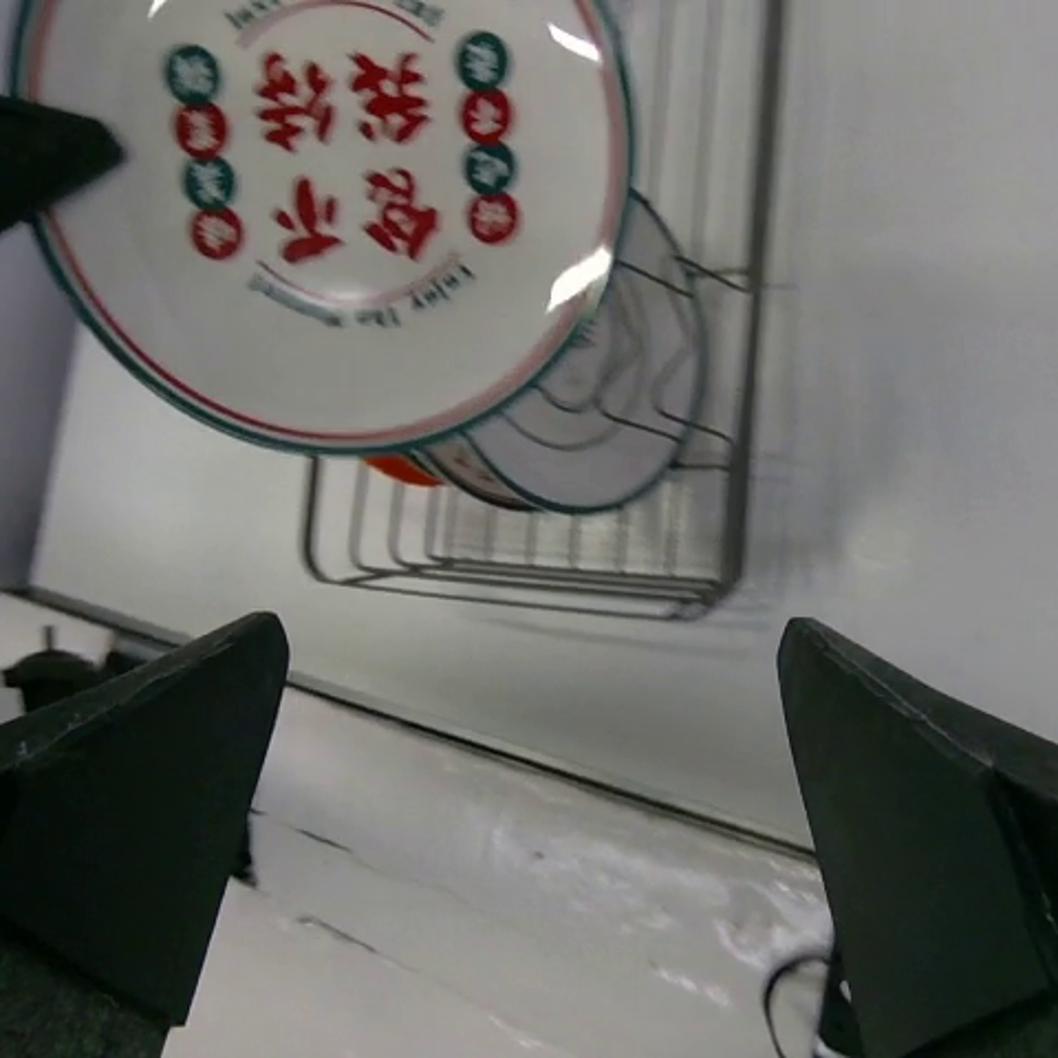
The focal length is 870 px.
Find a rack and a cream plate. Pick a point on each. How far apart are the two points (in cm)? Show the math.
Rack: pixel (662, 560), depth ≈ 49.4 cm
Cream plate: pixel (333, 254), depth ≈ 26.9 cm
Gap in the image plane ≈ 16.6 cm
Depth gap = 49.4 - 26.9 = 22.5 cm
Distance = √(gap in the image plane² + depth gap²) = √(16.6² + 22.5²) = 28.0 cm
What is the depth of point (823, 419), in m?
0.457
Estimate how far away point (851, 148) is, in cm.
46.1
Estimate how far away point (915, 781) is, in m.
0.091
